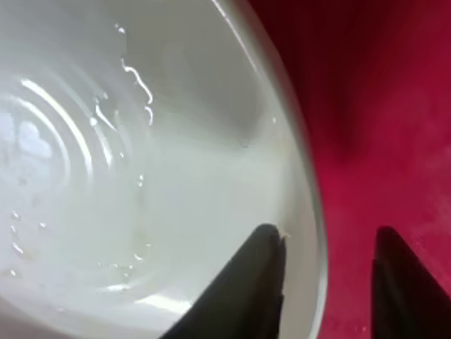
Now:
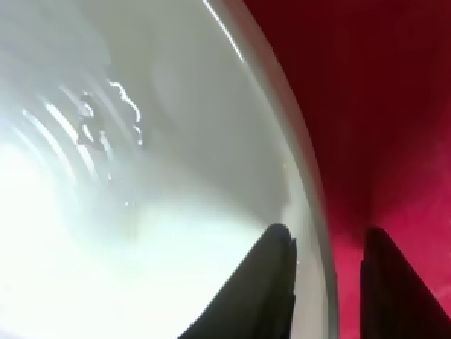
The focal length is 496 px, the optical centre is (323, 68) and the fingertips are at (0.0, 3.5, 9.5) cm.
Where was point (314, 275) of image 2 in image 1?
[306, 221]
